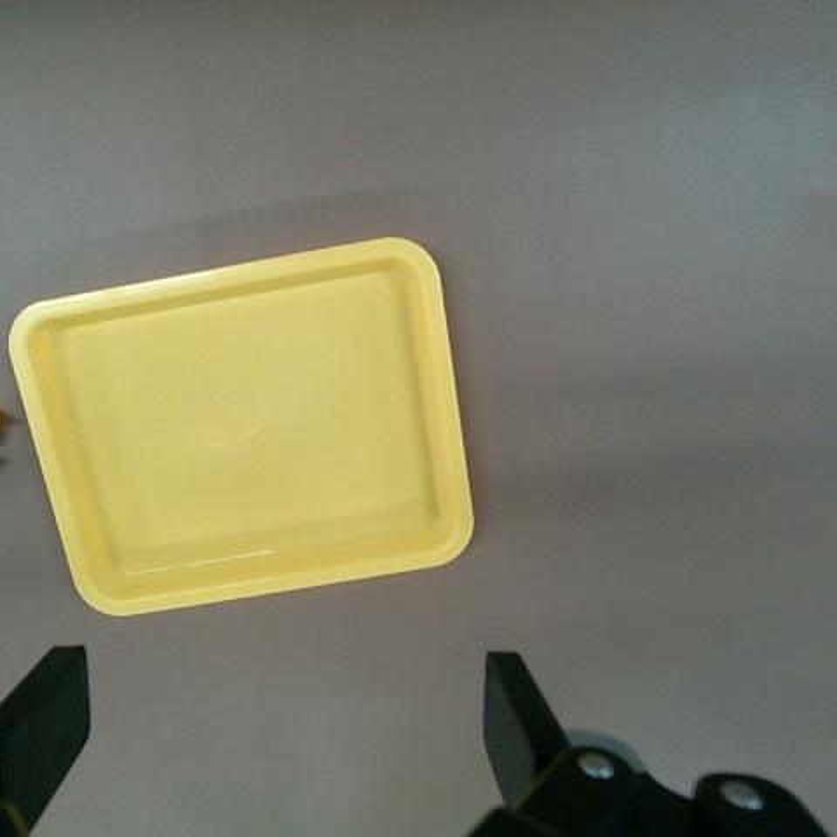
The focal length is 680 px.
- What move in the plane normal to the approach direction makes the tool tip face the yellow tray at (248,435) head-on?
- Left by 6.0 cm, then up by 0.3 cm.
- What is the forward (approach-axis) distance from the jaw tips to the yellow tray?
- Approximately 39.6 cm.
